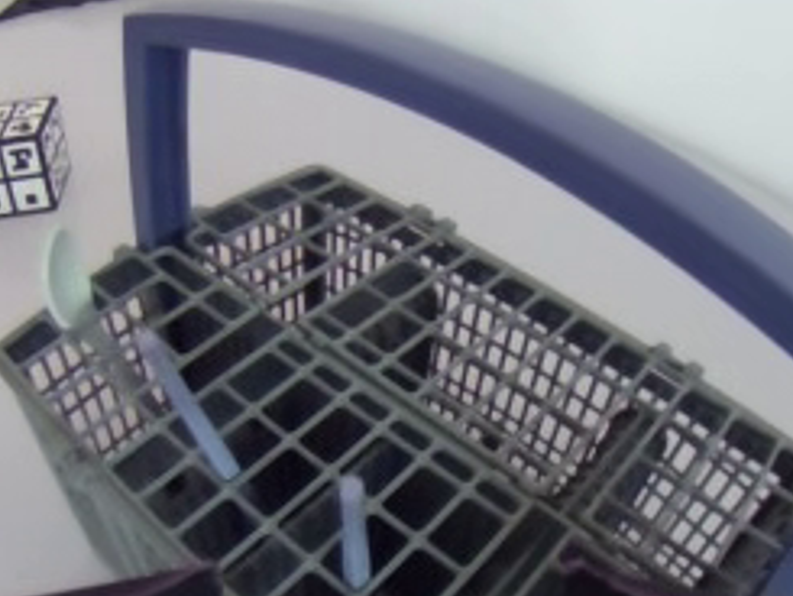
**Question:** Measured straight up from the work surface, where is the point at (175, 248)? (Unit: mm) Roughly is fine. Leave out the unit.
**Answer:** 124

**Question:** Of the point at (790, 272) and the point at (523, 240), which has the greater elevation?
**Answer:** point at (790, 272)

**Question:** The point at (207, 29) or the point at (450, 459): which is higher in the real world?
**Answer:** point at (207, 29)

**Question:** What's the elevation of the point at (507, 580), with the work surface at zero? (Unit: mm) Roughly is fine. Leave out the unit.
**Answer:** 121

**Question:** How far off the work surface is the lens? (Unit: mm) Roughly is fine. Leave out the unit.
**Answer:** 273

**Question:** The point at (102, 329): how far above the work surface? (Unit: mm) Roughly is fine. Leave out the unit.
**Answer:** 119

